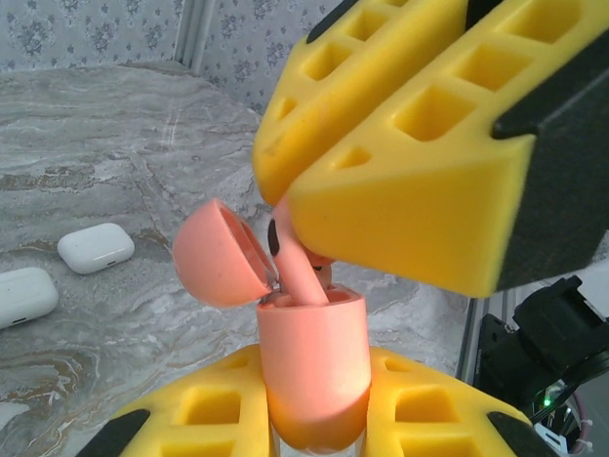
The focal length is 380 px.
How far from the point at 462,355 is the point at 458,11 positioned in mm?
459

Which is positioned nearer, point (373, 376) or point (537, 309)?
point (373, 376)

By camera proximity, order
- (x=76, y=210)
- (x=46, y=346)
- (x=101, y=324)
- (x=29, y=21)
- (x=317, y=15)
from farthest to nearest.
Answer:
(x=317, y=15)
(x=29, y=21)
(x=76, y=210)
(x=101, y=324)
(x=46, y=346)

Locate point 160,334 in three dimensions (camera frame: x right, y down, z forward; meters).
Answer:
(-0.125, 0.092, 0.333)

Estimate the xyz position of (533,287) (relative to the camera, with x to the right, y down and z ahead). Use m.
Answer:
(0.386, 0.100, 0.634)

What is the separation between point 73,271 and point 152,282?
68 millimetres

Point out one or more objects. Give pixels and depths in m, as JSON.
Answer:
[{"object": "salmon-red charging case", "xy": [313, 364], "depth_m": 0.064}]

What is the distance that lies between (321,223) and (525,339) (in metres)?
0.429

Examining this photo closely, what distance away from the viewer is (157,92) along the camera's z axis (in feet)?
2.145

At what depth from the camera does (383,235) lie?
0.064 m

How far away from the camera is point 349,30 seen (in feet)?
0.291

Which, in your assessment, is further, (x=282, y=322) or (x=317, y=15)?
(x=317, y=15)

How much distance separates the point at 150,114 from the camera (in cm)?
59.2

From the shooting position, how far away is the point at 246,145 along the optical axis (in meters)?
0.637

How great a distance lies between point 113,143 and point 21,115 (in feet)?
0.351

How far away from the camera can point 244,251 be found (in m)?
0.068

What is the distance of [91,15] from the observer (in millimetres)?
612

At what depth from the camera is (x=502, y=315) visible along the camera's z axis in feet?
1.828
